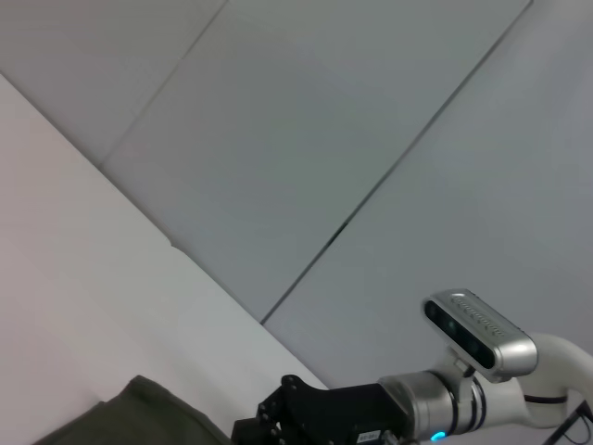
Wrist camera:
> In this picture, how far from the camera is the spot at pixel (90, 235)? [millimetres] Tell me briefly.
The range from the camera to the spot at pixel (90, 235) is 657 millimeters.
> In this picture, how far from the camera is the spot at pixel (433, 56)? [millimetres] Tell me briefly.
The range from the camera to the spot at pixel (433, 56) is 779 millimeters.
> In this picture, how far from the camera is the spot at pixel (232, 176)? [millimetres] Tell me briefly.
The range from the camera to the spot at pixel (232, 176) is 853 millimeters.
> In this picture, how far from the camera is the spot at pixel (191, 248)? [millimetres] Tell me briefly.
The range from the camera to the spot at pixel (191, 248) is 867 millimeters.
